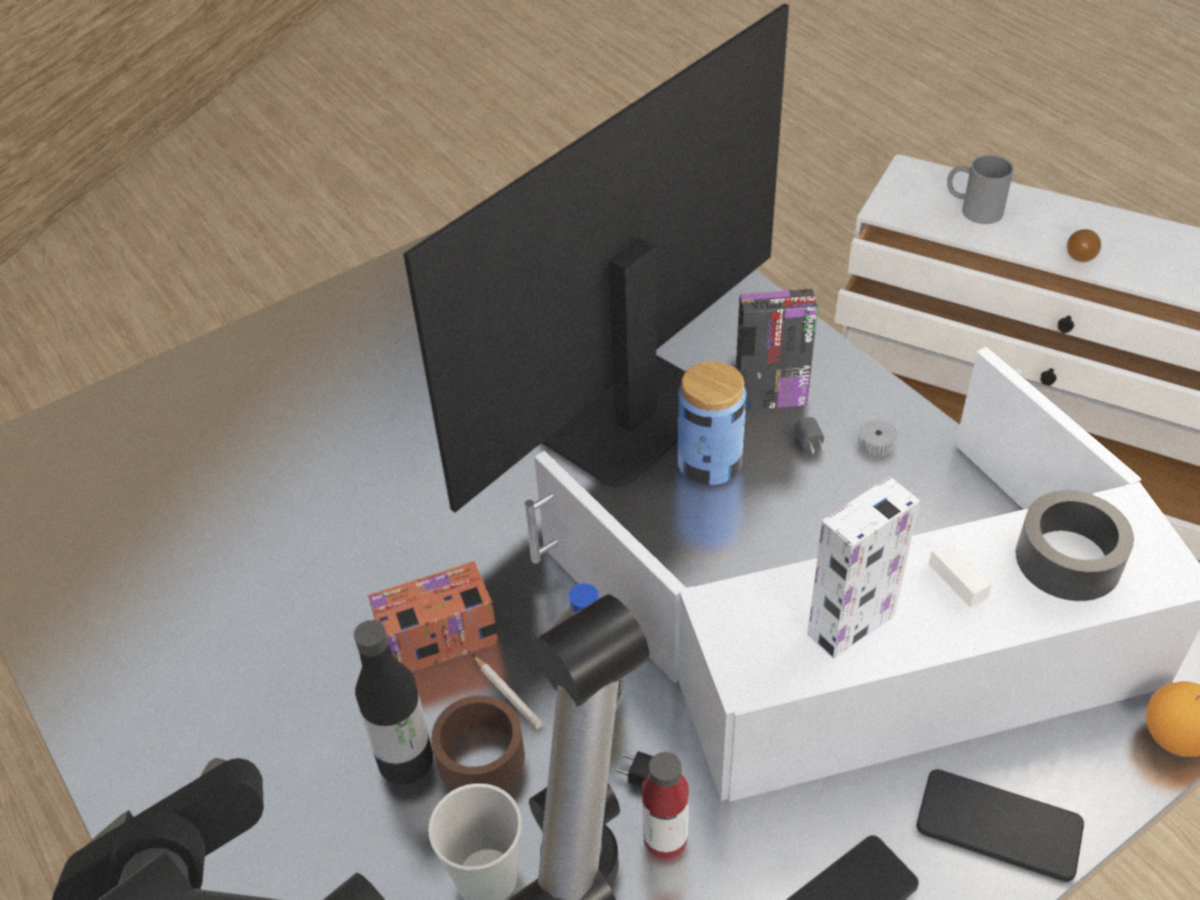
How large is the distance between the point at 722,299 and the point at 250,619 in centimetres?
80.4

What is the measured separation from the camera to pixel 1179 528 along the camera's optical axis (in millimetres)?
2291

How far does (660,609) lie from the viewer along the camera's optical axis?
1377 millimetres

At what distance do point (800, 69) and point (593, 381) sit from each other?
2.164 meters

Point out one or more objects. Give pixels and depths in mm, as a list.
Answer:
- bottle (391, 708): 1274 mm

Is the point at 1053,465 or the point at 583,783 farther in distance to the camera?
the point at 1053,465

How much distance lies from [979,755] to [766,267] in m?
1.724

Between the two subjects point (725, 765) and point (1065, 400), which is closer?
point (725, 765)

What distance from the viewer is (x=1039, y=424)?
150.5cm

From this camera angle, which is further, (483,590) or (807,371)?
(807,371)

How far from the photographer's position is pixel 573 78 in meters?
3.510

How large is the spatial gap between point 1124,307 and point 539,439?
123.2cm

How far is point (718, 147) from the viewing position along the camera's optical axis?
62.37 inches

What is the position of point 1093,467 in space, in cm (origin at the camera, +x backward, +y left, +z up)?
(-145.0, -54.7, -1.9)

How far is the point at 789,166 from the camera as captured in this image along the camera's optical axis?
10.488 feet

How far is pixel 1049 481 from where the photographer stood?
5.019 feet

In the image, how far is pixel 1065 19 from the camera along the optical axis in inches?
142.71

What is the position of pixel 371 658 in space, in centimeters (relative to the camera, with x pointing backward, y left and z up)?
(-123.3, 21.5, -19.7)
